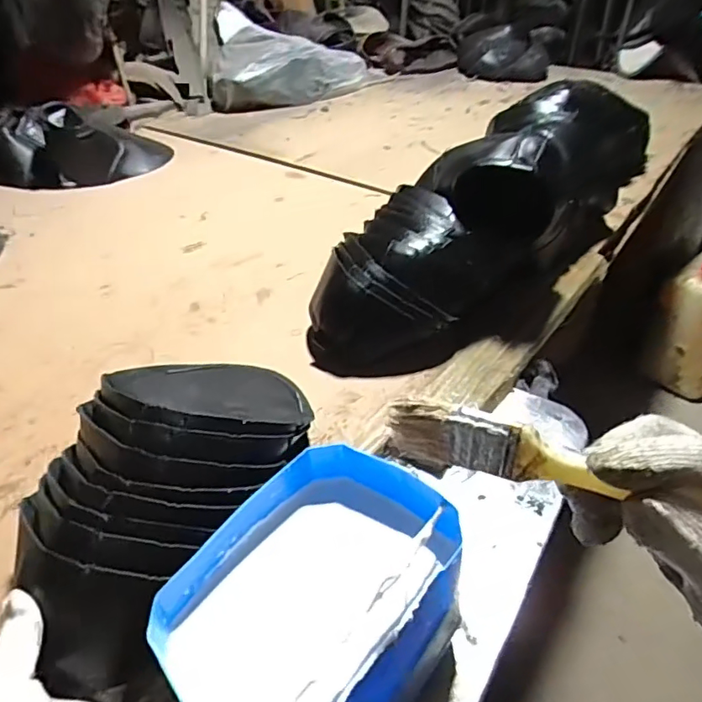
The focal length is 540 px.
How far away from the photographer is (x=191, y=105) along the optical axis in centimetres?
144.3

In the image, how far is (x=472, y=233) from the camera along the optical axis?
627mm

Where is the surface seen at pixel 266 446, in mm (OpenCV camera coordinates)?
(-71, 80, 452)

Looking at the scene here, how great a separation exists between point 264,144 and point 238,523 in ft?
3.436

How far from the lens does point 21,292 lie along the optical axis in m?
0.785

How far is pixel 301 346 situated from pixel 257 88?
0.997 m

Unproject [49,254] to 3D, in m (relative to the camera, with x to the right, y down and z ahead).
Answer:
(-0.489, -0.158, 0.870)

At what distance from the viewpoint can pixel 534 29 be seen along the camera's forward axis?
1.580 metres

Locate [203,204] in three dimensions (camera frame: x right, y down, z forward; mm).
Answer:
(-278, -276, 1009)

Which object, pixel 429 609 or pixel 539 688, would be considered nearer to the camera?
pixel 429 609

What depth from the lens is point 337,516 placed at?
0.408 metres

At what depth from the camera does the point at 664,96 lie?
1.292 metres

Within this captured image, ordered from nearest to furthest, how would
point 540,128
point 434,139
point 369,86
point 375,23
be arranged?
1. point 540,128
2. point 434,139
3. point 369,86
4. point 375,23

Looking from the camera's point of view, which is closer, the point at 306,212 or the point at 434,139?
the point at 306,212

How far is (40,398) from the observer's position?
61.7 cm

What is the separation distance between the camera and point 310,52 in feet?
4.554

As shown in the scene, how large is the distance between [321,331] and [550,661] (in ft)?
3.037

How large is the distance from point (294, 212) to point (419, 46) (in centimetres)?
99.7

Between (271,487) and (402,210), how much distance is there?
413 mm

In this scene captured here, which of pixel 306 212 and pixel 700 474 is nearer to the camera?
pixel 700 474

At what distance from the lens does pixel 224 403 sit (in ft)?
1.854

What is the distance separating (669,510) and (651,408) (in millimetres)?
1674

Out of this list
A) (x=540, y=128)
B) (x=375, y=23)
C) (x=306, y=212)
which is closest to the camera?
(x=540, y=128)
